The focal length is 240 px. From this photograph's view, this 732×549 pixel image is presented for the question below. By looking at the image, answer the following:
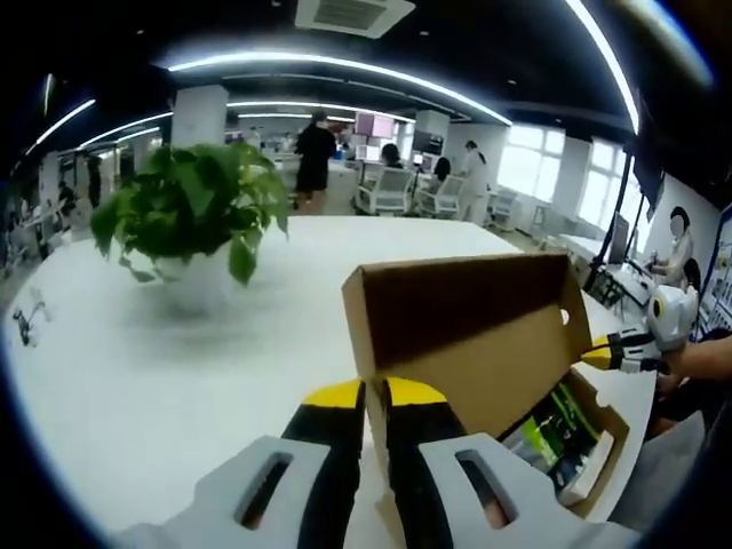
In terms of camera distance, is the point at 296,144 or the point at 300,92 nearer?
the point at 296,144

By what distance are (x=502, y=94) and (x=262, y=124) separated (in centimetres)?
547.9

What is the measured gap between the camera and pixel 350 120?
16.492ft

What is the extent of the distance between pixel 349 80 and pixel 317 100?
1172 millimetres

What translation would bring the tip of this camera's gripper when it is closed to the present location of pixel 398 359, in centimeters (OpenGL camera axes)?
(1.8, -0.8, -3.0)

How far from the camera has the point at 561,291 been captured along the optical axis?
260 mm

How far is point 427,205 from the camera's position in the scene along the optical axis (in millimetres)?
3417

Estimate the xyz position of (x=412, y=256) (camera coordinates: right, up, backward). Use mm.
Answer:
(109, 47, -702)

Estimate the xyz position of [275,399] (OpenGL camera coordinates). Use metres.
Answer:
(-0.125, -0.159, -0.254)

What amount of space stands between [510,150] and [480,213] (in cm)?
236.1

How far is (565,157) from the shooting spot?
3.40 metres

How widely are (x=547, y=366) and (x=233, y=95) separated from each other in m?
6.70

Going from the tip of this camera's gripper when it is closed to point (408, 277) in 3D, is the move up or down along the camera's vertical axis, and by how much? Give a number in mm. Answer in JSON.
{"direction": "up", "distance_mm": 48}

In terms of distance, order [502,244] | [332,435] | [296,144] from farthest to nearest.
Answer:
1. [296,144]
2. [502,244]
3. [332,435]

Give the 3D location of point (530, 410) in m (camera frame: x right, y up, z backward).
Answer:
(0.165, -0.146, -0.187)

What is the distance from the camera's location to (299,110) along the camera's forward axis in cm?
473.6

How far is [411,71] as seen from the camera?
3.38 metres

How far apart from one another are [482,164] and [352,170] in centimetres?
203.6

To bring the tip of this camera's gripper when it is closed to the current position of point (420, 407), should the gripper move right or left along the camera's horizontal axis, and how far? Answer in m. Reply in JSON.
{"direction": "right", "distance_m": 0.020}

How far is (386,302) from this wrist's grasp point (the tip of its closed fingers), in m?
0.04

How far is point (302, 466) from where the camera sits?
0.05 m

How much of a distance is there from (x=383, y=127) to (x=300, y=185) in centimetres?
157.9

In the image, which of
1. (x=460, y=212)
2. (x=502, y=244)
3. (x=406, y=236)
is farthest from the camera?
(x=460, y=212)

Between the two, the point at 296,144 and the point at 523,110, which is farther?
the point at 523,110

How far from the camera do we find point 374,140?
3.11 metres

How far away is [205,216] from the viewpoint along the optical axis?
0.842 ft

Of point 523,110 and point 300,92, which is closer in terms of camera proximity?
point 523,110
